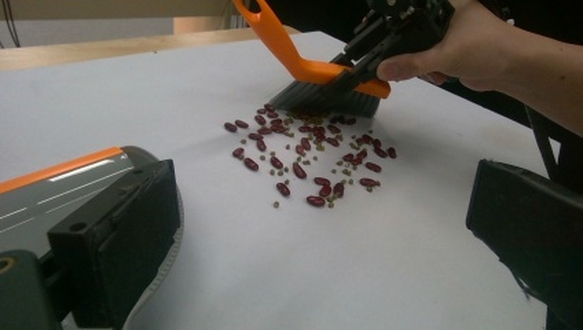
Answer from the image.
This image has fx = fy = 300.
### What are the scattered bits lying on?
They are lying on a white tabletop.

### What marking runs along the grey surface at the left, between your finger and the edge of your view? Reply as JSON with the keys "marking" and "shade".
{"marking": "thin lines", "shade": "light"}

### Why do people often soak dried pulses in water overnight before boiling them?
Soaking softens them so that they cook faster and more evenly.

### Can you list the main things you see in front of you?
I see dark red beans, small greenish beans, a brush with an orange handle, a grey and orange dustpan, a person's hand and a table.

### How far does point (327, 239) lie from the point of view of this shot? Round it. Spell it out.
Twenty-three centimetres.

